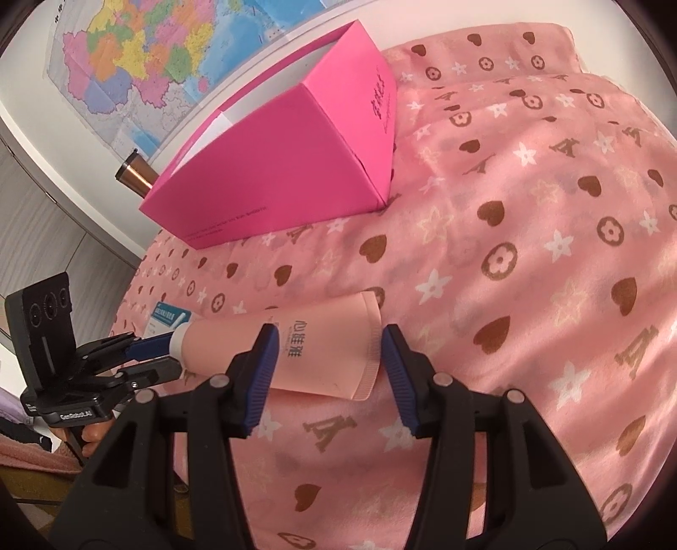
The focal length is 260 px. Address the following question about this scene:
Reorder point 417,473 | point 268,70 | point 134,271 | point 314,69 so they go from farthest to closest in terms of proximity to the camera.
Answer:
point 134,271, point 268,70, point 314,69, point 417,473

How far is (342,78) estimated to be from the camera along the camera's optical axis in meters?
0.14

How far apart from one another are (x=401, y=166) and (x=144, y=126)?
66.0 cm

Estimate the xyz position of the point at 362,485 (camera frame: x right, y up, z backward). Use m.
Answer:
(0.015, -0.098, -0.084)

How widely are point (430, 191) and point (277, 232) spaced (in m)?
0.14

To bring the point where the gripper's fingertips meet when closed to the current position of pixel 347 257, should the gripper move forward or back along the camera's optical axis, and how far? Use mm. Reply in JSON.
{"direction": "forward", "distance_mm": 42}

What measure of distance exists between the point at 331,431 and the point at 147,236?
1411 millimetres

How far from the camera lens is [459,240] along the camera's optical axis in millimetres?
133

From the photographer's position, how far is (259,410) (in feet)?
0.25

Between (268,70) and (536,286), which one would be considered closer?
(536,286)

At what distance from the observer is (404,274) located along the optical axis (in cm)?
14.2

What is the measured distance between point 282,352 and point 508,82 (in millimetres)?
334

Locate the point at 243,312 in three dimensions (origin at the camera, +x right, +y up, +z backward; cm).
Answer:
(-7.0, -3.9, -20.4)

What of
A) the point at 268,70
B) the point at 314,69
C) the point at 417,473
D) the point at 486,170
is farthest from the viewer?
the point at 268,70

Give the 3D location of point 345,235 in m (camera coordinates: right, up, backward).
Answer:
(0.012, 0.021, -0.186)

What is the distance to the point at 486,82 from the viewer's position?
0.662 feet

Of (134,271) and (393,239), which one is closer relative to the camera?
(393,239)

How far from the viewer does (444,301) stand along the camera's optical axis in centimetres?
12.0

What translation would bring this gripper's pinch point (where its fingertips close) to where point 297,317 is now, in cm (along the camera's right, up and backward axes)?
(-1.8, 0.8, -0.7)

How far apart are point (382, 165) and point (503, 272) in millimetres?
119

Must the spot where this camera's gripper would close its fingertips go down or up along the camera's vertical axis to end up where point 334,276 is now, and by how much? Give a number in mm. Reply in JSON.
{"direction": "up", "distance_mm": 29}

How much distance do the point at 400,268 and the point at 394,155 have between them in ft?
0.39

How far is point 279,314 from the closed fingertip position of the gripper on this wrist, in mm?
33

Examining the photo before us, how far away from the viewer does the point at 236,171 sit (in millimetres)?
178

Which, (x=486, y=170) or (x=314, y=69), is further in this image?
(x=486, y=170)

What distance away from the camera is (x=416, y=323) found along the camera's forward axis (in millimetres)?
122

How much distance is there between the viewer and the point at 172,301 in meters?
0.30
